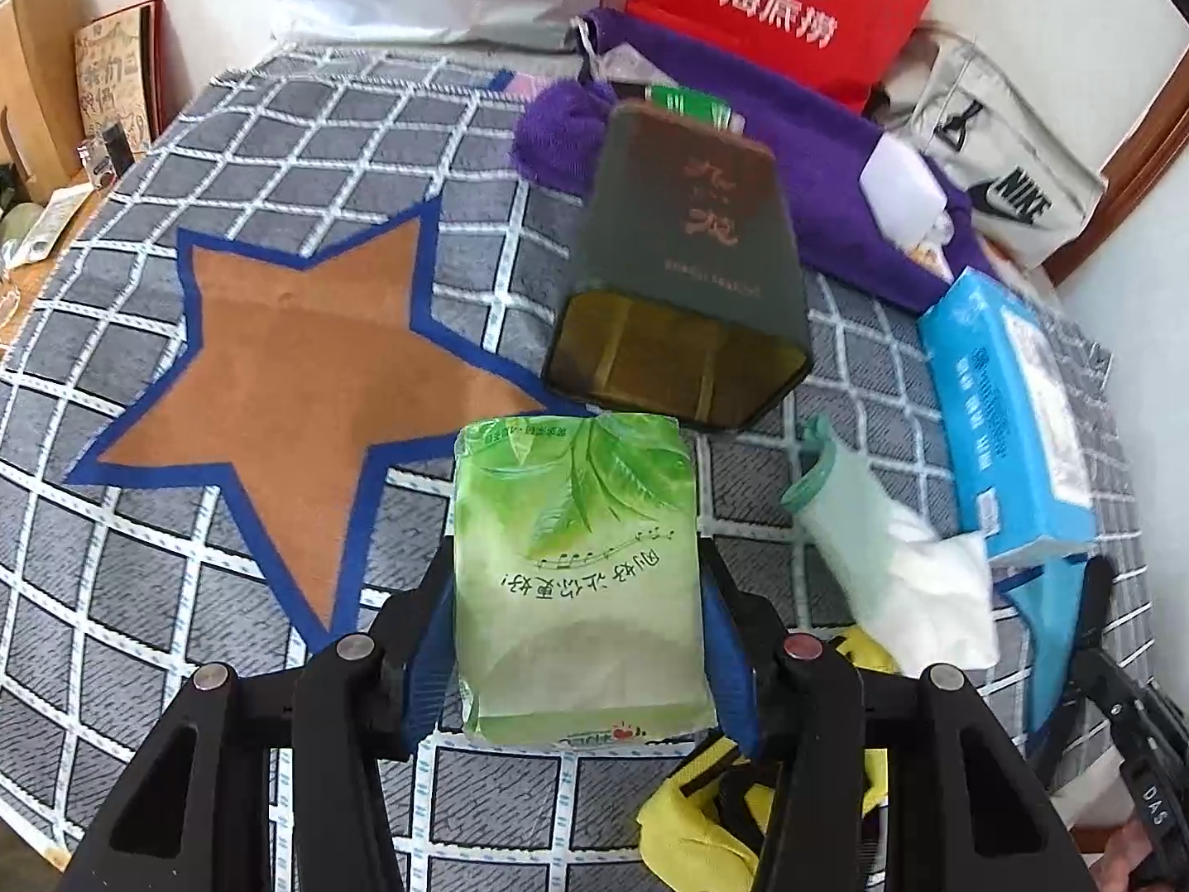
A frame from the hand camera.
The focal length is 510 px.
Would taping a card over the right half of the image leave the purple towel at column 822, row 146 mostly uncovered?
no

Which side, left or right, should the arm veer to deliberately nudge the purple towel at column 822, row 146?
right

